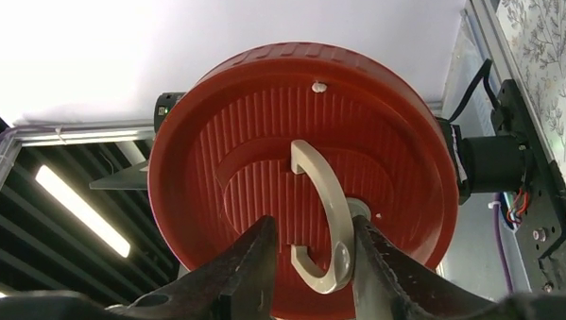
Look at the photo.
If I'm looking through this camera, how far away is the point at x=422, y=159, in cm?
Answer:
Looks like 15.1 cm.
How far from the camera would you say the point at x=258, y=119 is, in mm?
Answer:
Approximately 154 mm.
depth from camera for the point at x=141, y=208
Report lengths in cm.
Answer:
It's about 377.3 cm away.
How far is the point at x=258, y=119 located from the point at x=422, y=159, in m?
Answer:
Estimated: 0.064 m.
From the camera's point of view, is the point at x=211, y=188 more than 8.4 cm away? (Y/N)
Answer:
Y.
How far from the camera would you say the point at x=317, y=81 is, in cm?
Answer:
Roughly 14.4 cm from the viewpoint.
